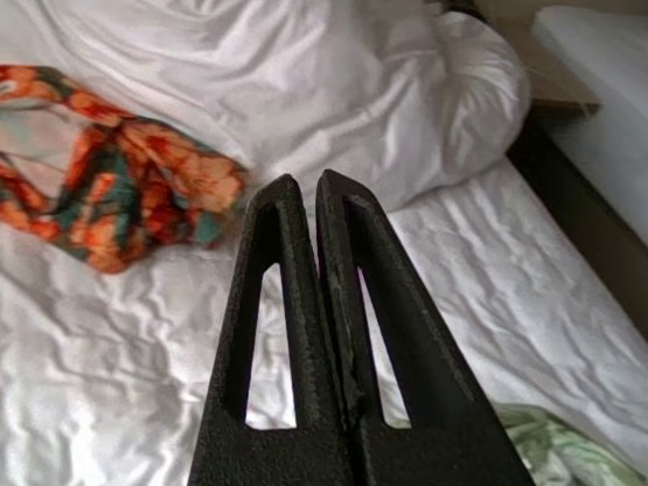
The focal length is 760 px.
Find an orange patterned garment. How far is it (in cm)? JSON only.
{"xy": [83, 173], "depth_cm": 93.9}
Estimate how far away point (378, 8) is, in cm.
111.5
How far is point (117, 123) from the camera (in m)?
0.984
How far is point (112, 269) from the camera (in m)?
0.939
